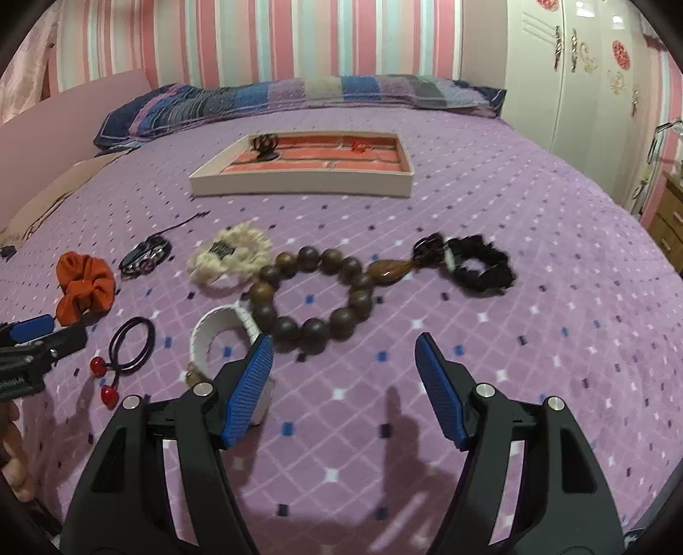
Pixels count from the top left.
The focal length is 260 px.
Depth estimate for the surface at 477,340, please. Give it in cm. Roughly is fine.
16 centimeters or so.
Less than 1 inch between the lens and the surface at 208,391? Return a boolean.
false
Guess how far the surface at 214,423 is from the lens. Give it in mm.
It's about 62 millimeters away.
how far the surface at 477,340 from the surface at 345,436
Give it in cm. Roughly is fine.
Straight line: 11 centimeters.
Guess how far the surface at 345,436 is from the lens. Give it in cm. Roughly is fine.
12 centimeters from the camera.
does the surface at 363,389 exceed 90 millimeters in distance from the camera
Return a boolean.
true
